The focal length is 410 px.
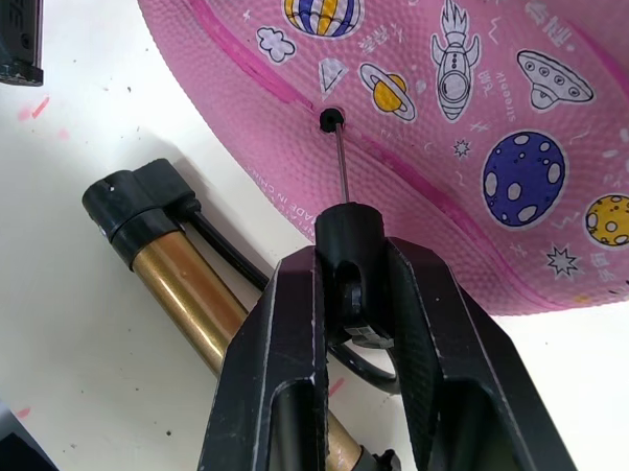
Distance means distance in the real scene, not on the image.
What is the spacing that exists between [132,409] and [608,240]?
231mm

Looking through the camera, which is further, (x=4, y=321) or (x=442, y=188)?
(x=4, y=321)

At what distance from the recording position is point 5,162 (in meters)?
0.246

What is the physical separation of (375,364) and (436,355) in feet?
0.470

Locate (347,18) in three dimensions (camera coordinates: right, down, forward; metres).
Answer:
(0.010, -0.063, 0.116)

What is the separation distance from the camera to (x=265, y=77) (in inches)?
4.94

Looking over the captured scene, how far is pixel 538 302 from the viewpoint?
4.16 inches

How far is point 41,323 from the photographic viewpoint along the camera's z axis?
0.770ft

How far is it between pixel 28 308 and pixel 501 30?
10.68 inches

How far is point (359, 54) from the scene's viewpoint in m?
0.118

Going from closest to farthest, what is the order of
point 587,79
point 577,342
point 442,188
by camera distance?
point 587,79
point 442,188
point 577,342

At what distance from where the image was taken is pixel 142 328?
0.223 m

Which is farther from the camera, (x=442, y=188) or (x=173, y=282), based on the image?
(x=173, y=282)

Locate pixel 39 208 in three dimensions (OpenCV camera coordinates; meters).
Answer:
(-0.164, -0.016, 0.240)

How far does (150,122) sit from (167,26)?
0.107 meters

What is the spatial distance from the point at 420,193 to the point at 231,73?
71mm

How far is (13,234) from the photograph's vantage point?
0.242m

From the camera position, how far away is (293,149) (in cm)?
12.7

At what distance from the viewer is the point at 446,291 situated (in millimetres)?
75

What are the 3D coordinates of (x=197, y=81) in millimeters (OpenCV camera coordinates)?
(-39, -52, 137)

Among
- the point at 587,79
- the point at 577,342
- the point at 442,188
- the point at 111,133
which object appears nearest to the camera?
the point at 587,79

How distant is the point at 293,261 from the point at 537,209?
0.064m

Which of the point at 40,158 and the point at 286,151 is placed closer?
the point at 286,151
